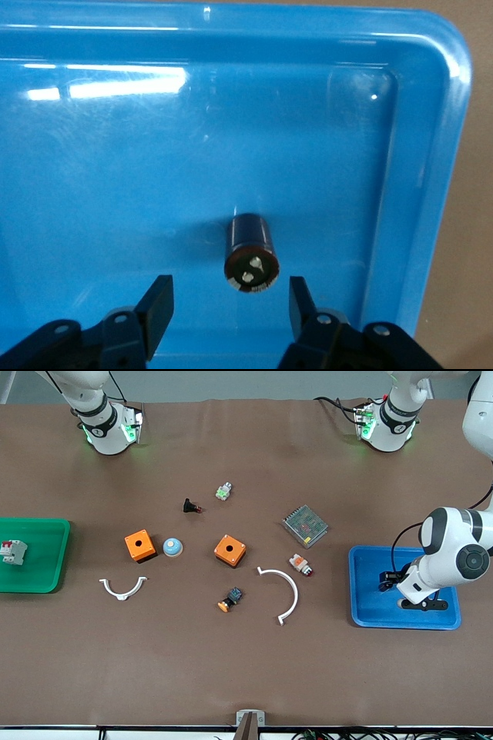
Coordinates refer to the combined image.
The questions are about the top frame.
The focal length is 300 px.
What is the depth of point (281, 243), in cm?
20.8
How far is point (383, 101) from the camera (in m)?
0.18
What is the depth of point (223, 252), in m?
0.21
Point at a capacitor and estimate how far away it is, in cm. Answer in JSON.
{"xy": [251, 254], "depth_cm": 15.5}
